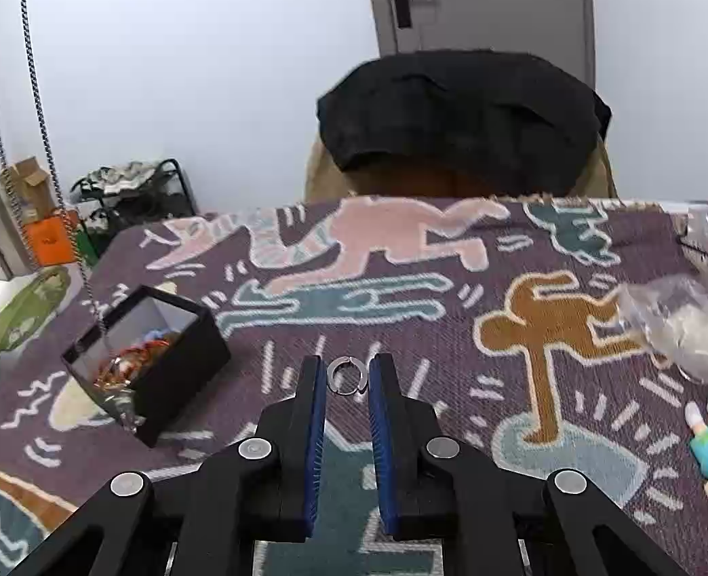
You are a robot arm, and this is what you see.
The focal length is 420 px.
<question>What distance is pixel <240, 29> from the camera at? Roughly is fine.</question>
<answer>approximately 1.42 metres</answer>
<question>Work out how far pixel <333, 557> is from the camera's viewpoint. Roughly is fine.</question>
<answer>approximately 0.21 metres</answer>
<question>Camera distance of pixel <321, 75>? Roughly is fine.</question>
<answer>approximately 1.52 metres</answer>
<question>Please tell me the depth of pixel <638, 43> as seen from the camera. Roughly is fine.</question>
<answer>approximately 0.92 metres</answer>
